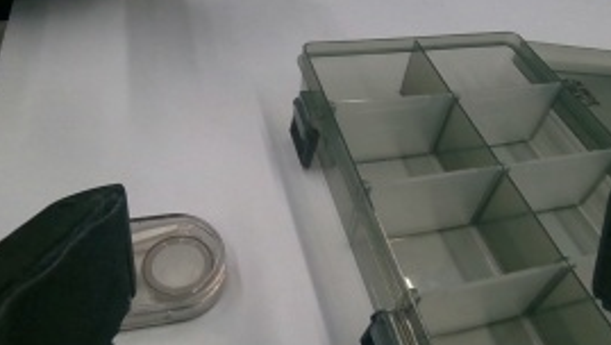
Compare the surface at (96, 246) with the surface at (176, 76): which one is closer to the camera?
Pretty sure it's the surface at (96, 246).
am i right that the surface at (53, 262) is further from camera than the surface at (226, 51)
Yes or no?
no
Between the surface at (210, 12) and the surface at (344, 241), what's the distance?
Somewhere around 20.3 cm.
Which one is more in the foreground, the surface at (210, 12) or the surface at (344, 241)?
It's the surface at (344, 241).
